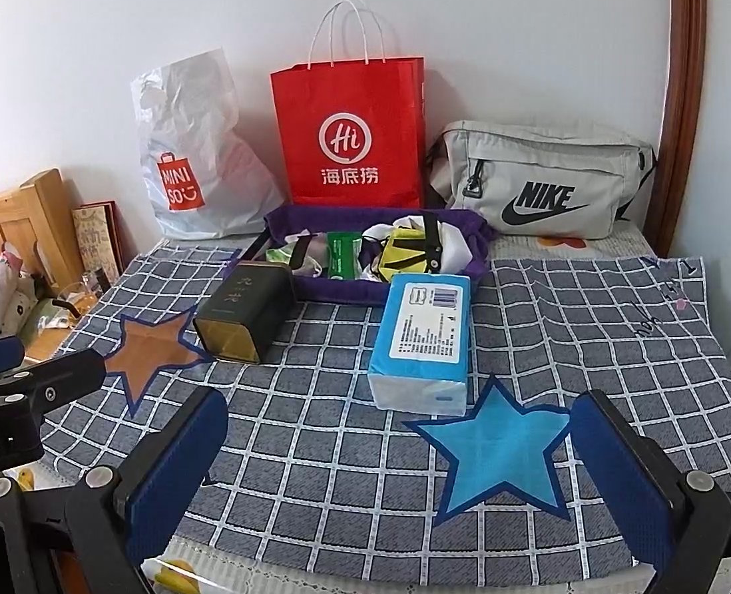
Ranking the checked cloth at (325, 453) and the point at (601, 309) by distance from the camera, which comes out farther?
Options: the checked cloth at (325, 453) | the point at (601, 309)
the point at (601, 309)
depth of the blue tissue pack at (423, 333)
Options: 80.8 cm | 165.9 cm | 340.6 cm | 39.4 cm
39.4 cm
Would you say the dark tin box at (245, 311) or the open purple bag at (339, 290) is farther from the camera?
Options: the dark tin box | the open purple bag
the open purple bag
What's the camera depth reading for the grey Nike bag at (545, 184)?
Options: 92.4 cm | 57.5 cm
57.5 cm
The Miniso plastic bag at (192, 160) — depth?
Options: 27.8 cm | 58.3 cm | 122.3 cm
58.3 cm
